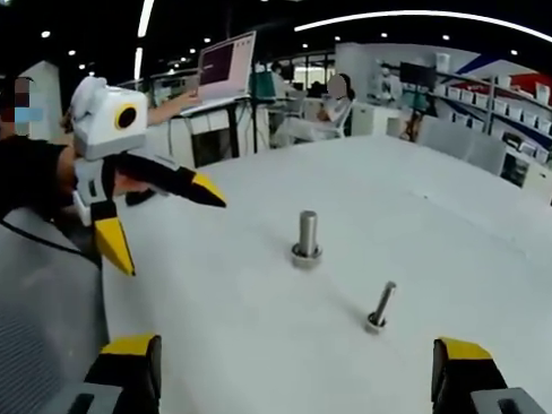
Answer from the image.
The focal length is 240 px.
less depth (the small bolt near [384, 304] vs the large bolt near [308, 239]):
The small bolt
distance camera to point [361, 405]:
13 cm
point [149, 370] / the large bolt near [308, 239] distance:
22 cm
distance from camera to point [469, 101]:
294 cm
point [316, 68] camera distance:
465 cm
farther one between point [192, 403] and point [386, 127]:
Point [386, 127]
